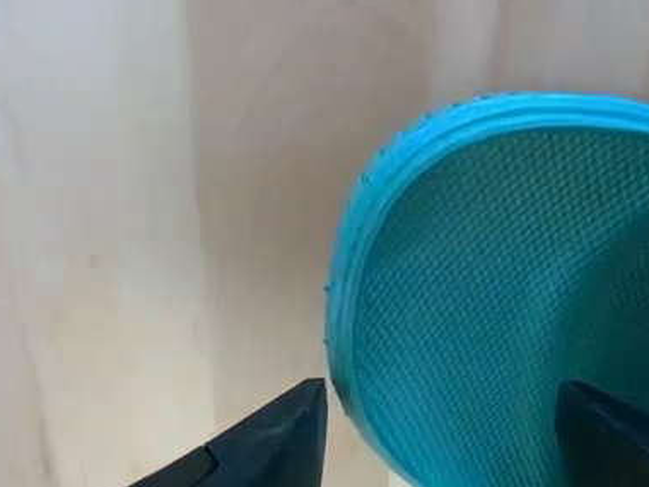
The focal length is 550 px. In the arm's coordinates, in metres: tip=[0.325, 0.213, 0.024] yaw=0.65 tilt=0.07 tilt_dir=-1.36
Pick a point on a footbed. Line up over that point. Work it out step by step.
Footbed: at (528, 337)
Going straight down, the gripper lands at: (446, 395)
Error right in the image ~ 0.017 m
Error up in the image ~ 0.012 m
Image right, in the arm's axes = (cos(yaw), sin(yaw)) = (cos(0.65), sin(0.65)) = (0.796, 0.605)
Image up, in the arm's axes = (-sin(yaw), cos(yaw)) = (-0.605, 0.796)
Move = error right * image right + error up * image up = 0.017 * (0.796, 0.605) + 0.012 * (-0.605, 0.796) = (0.006, 0.020) m
Goal = tip + move = (0.325, 0.213) + (0.006, 0.020) = (0.331, 0.233) m
Distance to move = sqrt(0.006**2 + 0.020**2) = 0.021 m
Lined up before moving (within 0.02 m)? 0.021 >= 0.02, so no
